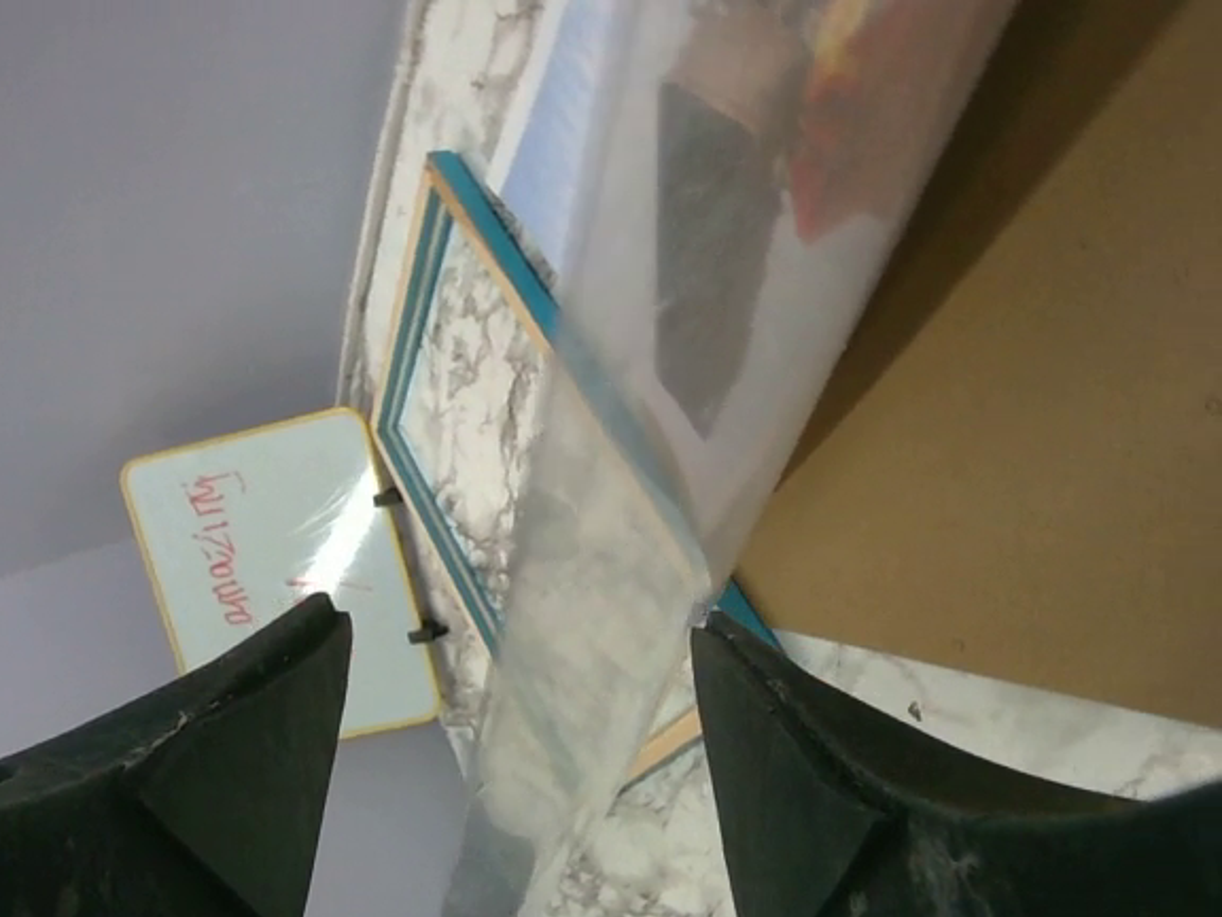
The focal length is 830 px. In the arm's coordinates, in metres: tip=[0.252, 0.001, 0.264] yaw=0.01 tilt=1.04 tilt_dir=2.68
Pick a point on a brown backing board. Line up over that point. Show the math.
Brown backing board: pixel (998, 499)
Going straight down, the gripper lands at: (1168, 377)
Gap right in the image ≈ -0.045 m
Gap up in the image ≈ -0.063 m
Image right, in the arm's axes = (cos(yaw), sin(yaw)) = (cos(0.01), sin(0.01)) = (1.000, 0.010)
Image up, in the arm's axes = (-sin(yaw), cos(yaw)) = (-0.010, 1.000)
Move = gap right × image right + gap up × image up = -0.045 × (1.000, 0.010) + (-0.063) × (-0.010, 1.000) = (-0.044, -0.063) m
New position = tip + move = (0.252, 0.001) + (-0.044, -0.063) = (0.208, -0.062) m
Distance to move = √((-0.044)² + (-0.063)²) = 0.077 m
Lined up before moving (within 0.02 m)? 0.077 ≥ 0.02, so no
